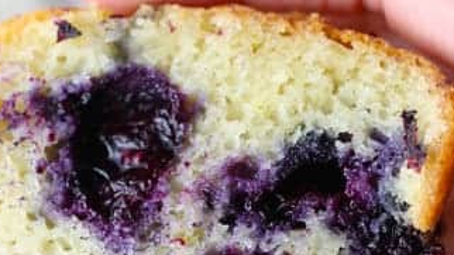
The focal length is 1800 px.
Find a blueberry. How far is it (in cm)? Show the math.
Location: (114, 147)
Edge pixels: (96, 230), (133, 65)
Size in the image = √((133 - 96)² + (230 - 65)²) = 169 px
Actual size ≈ 2.2 cm
Distance = focal length · actual size / size in the image = 1800 · 2.2 / 169 = 23.4 cm
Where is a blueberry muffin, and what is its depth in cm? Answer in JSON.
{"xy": [150, 217], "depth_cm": 22.6}
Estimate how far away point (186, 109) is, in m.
0.23
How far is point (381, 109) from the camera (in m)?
0.23
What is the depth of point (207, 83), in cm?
23.1
